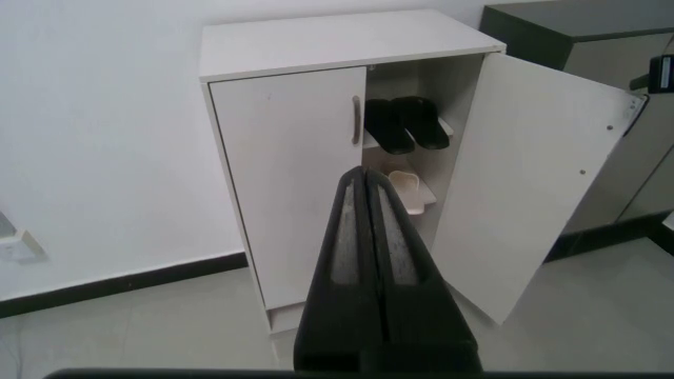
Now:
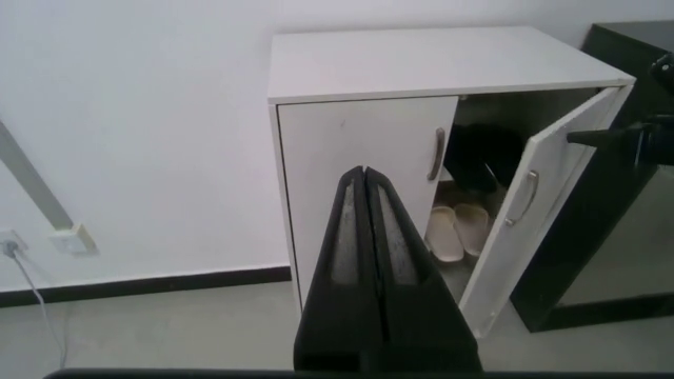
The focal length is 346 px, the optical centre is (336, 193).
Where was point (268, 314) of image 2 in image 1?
[229, 299]
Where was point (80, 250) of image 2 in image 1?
[27, 256]
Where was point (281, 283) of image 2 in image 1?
[239, 270]
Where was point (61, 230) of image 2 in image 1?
[4, 237]
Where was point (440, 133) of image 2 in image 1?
[356, 100]
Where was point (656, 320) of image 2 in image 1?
[570, 259]
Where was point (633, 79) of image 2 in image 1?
[505, 45]
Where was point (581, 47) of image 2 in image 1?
[477, 26]
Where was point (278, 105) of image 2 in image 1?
[209, 83]
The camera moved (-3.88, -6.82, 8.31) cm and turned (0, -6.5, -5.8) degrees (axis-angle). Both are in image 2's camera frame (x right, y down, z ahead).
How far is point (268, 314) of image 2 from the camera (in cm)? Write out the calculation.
Match in image 1: (229, 299)
Lens distortion: small
Corrected for the turn = (229, 299) rotated by (0, 6.5, 5.8) degrees = (261, 287)
Parallax in y = 287 - 314 = -27 px
Pixels from centre = 287 - 193 = 94 px
Depth = (focal length * move down - pixels from centre * move ahead) / parallax = (346 * (-6.82) - 94 * 8.31) / (-27) = (-2359.72 - 781.14) / (-27) = -3140.86 / (-27) = 116.3 cm
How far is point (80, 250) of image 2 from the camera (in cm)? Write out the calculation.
Match in image 1: (27, 256)
Lens distortion: small
Corrected for the turn = (27, 256) rotated by (0, 6.5, 5.8) degrees = (87, 224)
Parallax in y = 224 - 250 = -26 px
Pixels from centre = 224 - 193 = 31 px
Depth = (focal length * move down - pixels from centre * move ahead) / parallax = (346 * (-6.82) - 31 * 8.31) / (-26) = (-2359.72 - 257.61) / (-26) = -2617.33 / (-26) = 100.7 cm
